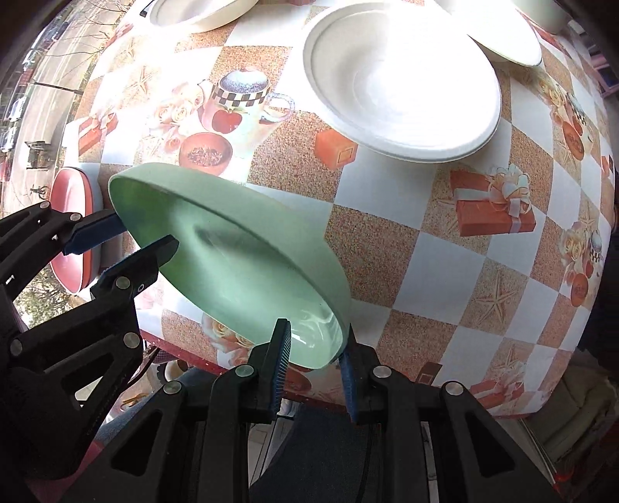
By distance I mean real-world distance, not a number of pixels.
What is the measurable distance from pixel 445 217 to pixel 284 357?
0.539 feet

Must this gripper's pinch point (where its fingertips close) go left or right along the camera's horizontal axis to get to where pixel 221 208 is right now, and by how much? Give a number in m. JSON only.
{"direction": "left", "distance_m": 0.028}

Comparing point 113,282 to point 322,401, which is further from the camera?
point 322,401

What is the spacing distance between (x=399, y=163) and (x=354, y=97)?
2.45 inches

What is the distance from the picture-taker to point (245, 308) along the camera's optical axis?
0.533 feet

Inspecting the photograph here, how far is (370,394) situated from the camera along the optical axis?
70mm

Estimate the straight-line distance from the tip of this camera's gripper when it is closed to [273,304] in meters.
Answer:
0.036

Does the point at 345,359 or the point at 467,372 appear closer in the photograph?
the point at 345,359

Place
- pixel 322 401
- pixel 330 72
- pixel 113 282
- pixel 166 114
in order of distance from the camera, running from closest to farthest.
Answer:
pixel 113 282 < pixel 330 72 < pixel 166 114 < pixel 322 401

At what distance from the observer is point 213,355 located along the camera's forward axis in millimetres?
231

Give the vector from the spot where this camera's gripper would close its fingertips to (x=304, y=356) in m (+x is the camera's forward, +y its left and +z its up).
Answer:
(0.015, 0.005, -0.023)

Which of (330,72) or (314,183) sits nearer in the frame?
(330,72)

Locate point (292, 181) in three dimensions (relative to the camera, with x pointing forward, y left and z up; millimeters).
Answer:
(180, 14, 65)

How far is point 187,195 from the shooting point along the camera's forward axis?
66 millimetres

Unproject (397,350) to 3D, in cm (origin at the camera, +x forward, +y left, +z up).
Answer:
(20.5, -8.2, -8.2)

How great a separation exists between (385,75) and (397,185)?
0.093 meters

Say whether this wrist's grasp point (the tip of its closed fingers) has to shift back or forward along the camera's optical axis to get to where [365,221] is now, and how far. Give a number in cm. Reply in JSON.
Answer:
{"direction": "forward", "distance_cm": 5.2}

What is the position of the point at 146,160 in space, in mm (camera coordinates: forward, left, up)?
(185, 167, 105)

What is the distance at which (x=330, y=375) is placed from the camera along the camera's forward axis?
21.9 centimetres

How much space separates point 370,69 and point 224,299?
0.208 metres

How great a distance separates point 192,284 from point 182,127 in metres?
0.149

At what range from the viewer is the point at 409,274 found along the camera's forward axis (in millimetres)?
188

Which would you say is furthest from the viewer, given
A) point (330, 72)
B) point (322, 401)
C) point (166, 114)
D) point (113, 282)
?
point (322, 401)

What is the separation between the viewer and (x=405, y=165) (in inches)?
6.55

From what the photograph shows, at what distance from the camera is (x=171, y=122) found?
0.572 feet

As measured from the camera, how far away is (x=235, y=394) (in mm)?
65

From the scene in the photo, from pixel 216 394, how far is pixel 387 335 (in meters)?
0.172
